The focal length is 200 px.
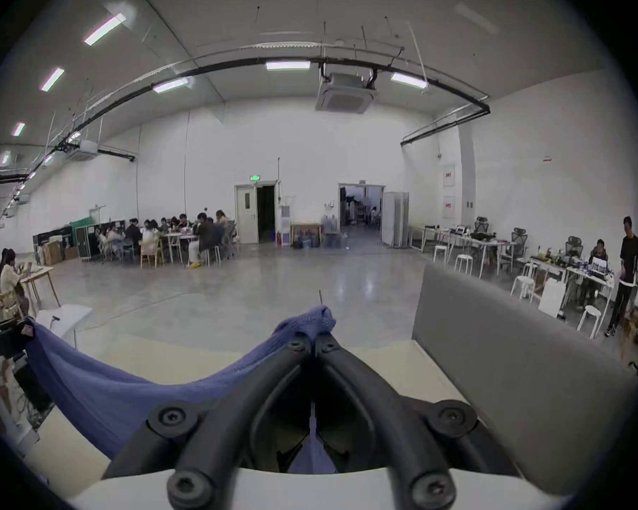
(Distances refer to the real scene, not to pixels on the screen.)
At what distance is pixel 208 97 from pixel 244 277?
213.27 inches

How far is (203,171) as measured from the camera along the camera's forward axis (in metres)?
5.933

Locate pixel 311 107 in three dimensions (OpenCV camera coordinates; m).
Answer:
(-0.214, -5.230, 5.903)

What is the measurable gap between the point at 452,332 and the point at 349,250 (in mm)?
5354

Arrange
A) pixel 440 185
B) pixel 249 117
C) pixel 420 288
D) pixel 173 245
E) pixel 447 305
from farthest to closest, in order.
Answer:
pixel 440 185
pixel 249 117
pixel 173 245
pixel 420 288
pixel 447 305

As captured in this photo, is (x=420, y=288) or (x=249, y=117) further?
(x=249, y=117)

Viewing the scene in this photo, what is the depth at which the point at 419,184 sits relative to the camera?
277.27 inches

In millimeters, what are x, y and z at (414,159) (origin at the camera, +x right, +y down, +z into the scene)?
(3792, -3698, 6809)

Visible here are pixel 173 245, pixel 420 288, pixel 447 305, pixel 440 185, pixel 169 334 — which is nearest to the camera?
pixel 447 305

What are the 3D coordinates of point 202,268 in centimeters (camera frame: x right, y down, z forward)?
(-266.5, 32.0, 413.2)

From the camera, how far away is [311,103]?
5.865 m

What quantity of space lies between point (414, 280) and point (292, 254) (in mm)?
3327

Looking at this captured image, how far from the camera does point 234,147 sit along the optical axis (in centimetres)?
591.2

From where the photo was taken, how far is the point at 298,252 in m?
5.935

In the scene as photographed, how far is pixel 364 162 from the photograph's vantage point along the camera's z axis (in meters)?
6.635

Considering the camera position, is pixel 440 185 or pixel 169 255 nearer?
pixel 169 255

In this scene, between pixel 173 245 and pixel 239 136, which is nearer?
pixel 173 245

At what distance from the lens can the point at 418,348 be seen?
1010mm

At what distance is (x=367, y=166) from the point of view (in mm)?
6683

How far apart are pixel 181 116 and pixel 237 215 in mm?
4682

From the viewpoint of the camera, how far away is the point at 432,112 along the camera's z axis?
6062mm

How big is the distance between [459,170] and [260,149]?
717.4cm

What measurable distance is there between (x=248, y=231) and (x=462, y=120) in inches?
292.63
